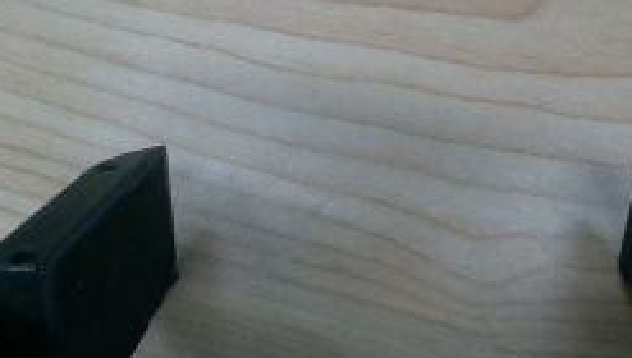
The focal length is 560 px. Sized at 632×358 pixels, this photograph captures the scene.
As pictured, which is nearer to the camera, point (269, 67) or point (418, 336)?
point (418, 336)

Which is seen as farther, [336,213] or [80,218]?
[336,213]

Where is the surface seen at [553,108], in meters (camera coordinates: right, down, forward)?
(0.050, -0.015, 0.113)

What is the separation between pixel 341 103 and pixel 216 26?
35 mm

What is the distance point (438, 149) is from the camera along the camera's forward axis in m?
0.111

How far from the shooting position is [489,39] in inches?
4.79

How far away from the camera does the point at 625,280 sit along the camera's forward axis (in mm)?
97

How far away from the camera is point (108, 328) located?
2.87 inches

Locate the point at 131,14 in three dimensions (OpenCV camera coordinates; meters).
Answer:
(-0.043, -0.038, 0.129)

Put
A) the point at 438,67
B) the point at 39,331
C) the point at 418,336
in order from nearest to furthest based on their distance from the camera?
the point at 39,331 → the point at 418,336 → the point at 438,67

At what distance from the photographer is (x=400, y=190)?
0.353 ft

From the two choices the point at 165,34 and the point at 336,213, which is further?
the point at 165,34

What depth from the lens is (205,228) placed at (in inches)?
4.19

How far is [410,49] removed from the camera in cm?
12.2

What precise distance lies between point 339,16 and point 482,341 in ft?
0.249

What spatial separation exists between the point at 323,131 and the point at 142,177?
4.3 centimetres

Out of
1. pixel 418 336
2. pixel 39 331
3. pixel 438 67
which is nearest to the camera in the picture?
pixel 39 331

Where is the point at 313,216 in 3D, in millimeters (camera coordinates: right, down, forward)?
(0, 7, 106)

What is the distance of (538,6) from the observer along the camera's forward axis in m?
0.125

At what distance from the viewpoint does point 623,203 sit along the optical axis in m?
0.104

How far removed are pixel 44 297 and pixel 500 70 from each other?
3.80 inches

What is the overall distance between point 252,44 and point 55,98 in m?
0.043

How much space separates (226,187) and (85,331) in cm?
4.6
